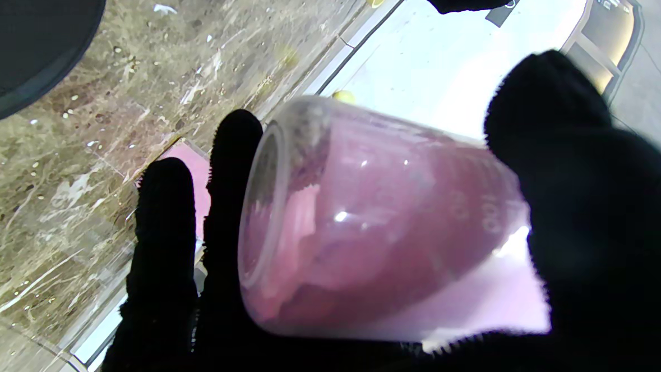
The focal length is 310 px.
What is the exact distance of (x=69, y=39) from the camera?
9.1cm

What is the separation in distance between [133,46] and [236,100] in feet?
0.536

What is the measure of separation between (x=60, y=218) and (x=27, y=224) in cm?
2.2

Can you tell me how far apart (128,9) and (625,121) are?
2.720 feet

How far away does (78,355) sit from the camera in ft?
1.381

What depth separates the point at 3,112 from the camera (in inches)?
3.61

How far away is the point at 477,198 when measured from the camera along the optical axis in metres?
0.082

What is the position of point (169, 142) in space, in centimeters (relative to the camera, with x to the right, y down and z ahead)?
(-12.7, -3.4, 23.2)

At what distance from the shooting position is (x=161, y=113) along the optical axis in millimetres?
193

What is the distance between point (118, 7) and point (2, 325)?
235mm

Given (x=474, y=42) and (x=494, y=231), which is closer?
(x=494, y=231)

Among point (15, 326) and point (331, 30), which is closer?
point (15, 326)

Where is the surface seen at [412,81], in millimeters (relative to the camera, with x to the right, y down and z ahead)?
(157, -201, 593)

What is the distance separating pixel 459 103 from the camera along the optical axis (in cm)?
58.6

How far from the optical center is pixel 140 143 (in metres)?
0.195

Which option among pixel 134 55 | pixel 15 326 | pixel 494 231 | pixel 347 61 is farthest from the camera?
pixel 347 61

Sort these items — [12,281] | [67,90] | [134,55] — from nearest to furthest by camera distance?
[67,90], [134,55], [12,281]

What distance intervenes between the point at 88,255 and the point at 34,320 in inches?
2.61

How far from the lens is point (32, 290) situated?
20.1cm

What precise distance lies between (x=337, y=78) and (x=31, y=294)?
53.4 centimetres

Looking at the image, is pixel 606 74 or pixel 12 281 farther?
pixel 606 74

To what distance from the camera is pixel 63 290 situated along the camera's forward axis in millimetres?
245

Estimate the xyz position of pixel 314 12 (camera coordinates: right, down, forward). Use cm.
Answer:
(-1.7, -18.3, 31.8)
